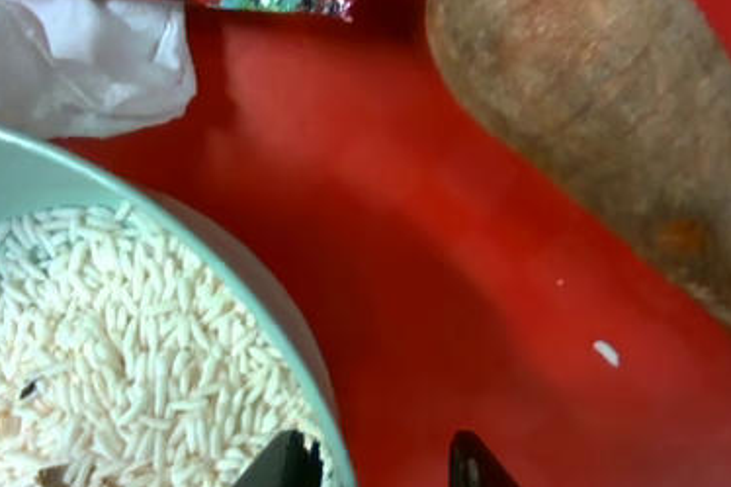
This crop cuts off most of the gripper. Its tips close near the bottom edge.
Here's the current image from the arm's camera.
Q1. Advance the TCP 54 mm along its approach direction: would it remain short of the white tissue near x=40, y=59?
A1. No

Q2. Do the fingers need to come up or go down in the wrist cam's view to aim at the red tray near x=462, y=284? Tell me briefly.
A2. Up, toward the red tray.

Q3. Tell me how far into the scene the red tray sits, measured from the camera. No need to be exact. Tell me briefly.
A3. Estimated at 118 mm.

Q4. gripper has to go left to reach the white tissue near x=40, y=59?
A4. Yes

